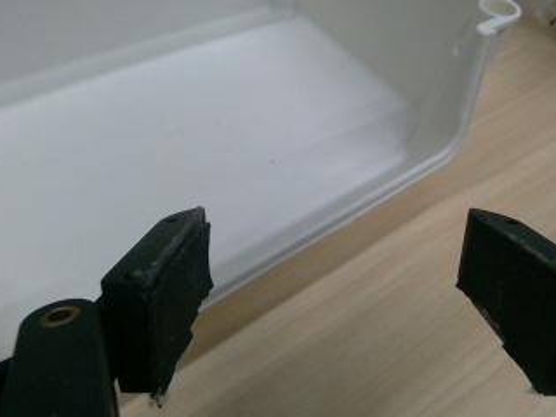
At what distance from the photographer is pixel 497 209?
202mm

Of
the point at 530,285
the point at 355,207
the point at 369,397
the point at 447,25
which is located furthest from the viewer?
the point at 447,25

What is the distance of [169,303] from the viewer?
0.076 meters

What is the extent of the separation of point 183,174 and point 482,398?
0.175 metres

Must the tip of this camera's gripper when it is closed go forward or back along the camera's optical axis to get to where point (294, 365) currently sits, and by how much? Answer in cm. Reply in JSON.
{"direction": "forward", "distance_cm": 4.0}

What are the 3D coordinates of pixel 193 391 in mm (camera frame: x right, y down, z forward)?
(-32, 70, 147)

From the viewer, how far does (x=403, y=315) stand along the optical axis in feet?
0.545

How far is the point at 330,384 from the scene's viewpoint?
0.149 m

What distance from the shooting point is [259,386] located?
0.486 ft

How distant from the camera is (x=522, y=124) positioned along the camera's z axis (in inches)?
9.65

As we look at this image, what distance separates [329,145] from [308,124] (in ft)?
0.067

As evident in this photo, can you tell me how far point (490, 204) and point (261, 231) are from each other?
0.129 meters

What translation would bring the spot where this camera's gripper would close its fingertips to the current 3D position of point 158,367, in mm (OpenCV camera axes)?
(-39, 22, -41)

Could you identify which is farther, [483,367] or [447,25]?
[447,25]

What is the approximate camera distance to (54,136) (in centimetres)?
22.1

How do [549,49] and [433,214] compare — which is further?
[549,49]

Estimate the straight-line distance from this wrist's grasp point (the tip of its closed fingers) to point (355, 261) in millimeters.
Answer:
74

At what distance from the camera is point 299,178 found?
0.209 meters

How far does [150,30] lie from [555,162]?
0.924 feet

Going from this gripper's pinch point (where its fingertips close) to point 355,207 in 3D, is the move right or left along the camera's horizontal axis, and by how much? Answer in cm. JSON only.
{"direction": "right", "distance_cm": 1.9}

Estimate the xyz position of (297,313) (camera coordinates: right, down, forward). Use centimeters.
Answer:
(0.9, 4.6, 16.5)

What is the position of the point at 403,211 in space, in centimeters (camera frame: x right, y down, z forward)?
(6.8, 0.1, 19.9)

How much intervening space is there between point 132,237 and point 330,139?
0.123 m

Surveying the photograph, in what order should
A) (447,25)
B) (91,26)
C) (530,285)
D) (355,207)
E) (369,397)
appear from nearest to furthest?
(530,285)
(369,397)
(355,207)
(447,25)
(91,26)

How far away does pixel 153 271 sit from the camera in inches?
2.82

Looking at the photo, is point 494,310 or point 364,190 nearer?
point 494,310

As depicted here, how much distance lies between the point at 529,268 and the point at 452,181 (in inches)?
5.95
